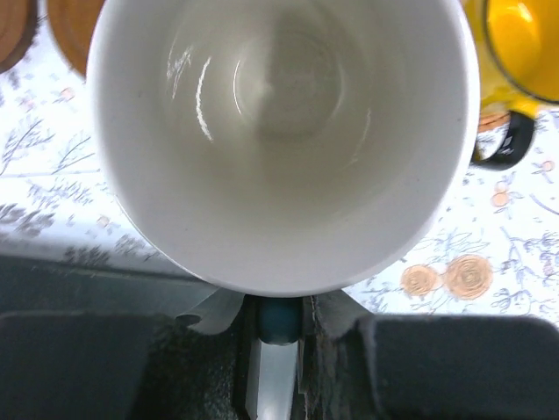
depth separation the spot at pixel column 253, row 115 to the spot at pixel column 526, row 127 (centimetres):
5.2
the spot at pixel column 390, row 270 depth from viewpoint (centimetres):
27.2
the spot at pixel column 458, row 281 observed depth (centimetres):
27.3
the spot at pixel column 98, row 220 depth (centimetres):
26.6
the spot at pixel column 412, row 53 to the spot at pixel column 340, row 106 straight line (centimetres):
3.5
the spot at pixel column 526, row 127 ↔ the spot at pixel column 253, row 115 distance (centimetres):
14.6
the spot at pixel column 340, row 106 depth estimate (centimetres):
11.7
